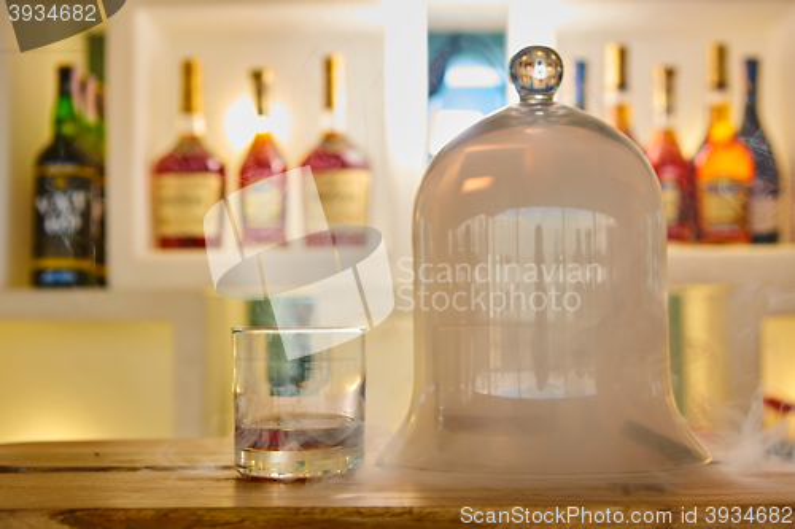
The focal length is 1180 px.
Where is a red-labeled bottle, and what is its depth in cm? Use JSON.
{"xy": [337, 170], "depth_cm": 159.7}
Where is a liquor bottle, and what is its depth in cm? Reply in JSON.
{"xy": [62, 200], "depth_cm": 167.3}
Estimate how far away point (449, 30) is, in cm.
146.9
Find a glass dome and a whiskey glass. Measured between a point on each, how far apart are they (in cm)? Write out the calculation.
Glass dome: pixel (541, 301), depth ≈ 70.6 cm
Whiskey glass: pixel (298, 402), depth ≈ 72.7 cm
Offset across the image ≈ 16.0 cm
Depth offset = 72.7 - 70.6 = 2.1 cm
Total distance = √(offset across the image² + depth offset²) = √(16.0² + 2.1²) = 16.1 cm
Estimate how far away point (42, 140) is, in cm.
178.0
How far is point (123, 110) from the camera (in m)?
1.60
